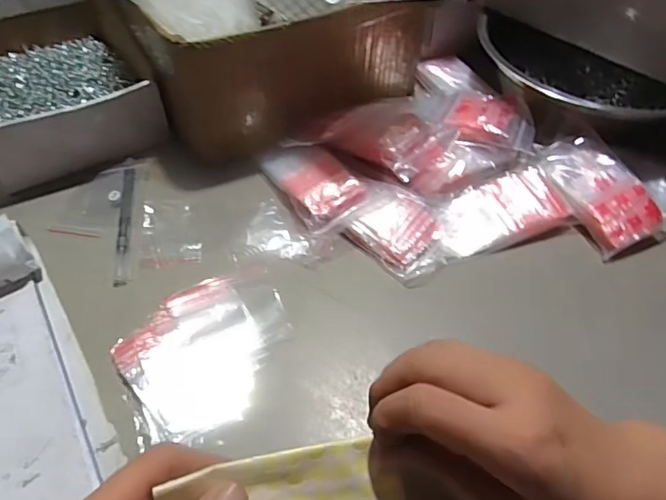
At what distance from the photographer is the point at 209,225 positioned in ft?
1.41

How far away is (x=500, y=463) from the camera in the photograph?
0.705 feet

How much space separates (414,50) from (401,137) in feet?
0.41

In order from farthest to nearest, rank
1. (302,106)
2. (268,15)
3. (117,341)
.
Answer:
(268,15)
(302,106)
(117,341)

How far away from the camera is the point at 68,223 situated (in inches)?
16.84

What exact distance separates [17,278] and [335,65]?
318mm

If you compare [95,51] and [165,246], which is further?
[95,51]

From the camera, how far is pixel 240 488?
246mm

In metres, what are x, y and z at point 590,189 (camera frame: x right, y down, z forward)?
(0.218, -0.051, 0.421)

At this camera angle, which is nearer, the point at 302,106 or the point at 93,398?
the point at 93,398

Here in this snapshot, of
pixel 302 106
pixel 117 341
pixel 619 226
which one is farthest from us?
pixel 302 106

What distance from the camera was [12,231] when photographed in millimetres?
370

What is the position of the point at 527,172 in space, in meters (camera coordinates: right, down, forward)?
(0.176, -0.070, 0.449)

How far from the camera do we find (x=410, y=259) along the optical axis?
15.67 inches

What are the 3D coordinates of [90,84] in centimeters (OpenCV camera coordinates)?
(-25.6, -17.4, 52.5)

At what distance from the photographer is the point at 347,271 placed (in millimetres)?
398

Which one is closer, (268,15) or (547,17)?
(547,17)

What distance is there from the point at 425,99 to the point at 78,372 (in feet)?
1.34

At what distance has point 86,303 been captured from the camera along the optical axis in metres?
0.38

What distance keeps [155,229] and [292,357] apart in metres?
0.17

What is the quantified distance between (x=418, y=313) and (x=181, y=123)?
28.4 centimetres

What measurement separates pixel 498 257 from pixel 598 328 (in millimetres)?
89

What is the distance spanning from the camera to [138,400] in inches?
12.93
